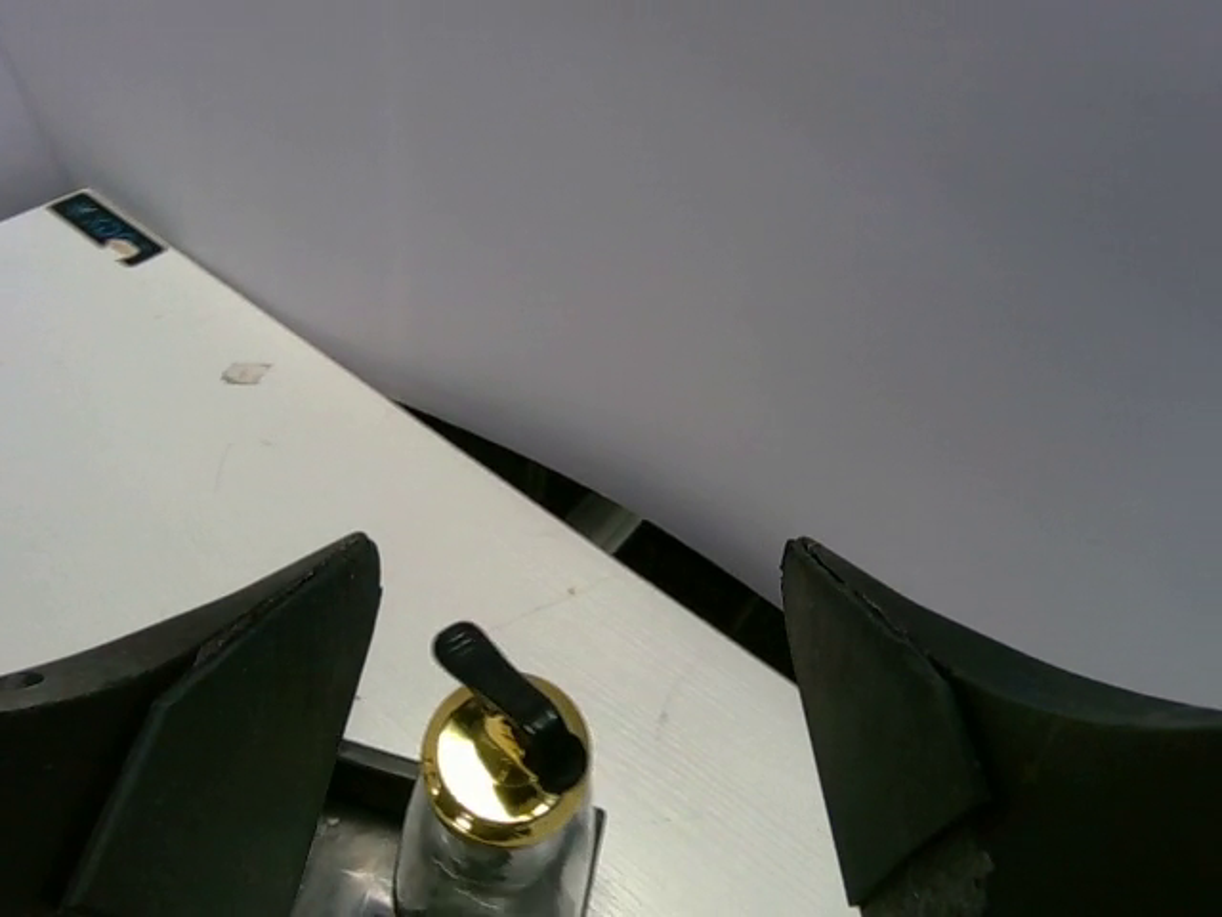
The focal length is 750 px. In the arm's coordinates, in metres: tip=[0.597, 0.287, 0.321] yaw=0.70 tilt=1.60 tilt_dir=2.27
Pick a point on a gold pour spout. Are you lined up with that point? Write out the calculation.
Gold pour spout: pixel (501, 768)
Spot straight below the gripper: (507, 882)
Offset right in the picture ~ -0.011 m
Offset up in the picture ~ -0.033 m, after correcting for the viewing angle (in raw pixels, the point is above the landing spot)
Picture right, in the arm's axes = (cos(yaw), sin(yaw)) = (cos(0.70), sin(0.70)) = (0.765, 0.644)
Picture up, in the arm's axes = (-sin(yaw), cos(yaw)) = (-0.644, 0.765)
Move = offset right * picture right + offset up * picture up = -0.011 * (0.765, 0.644) + (-0.033) * (-0.644, 0.765) = (0.013, -0.032) m
Goal = tip + move = (0.597, 0.287) + (0.013, -0.032) = (0.610, 0.255) m
Length of the move = sqrt(0.013**2 + (-0.032)**2) = 0.035 m
Lined up (within 0.02 m)? 0.035 >= 0.02, so no
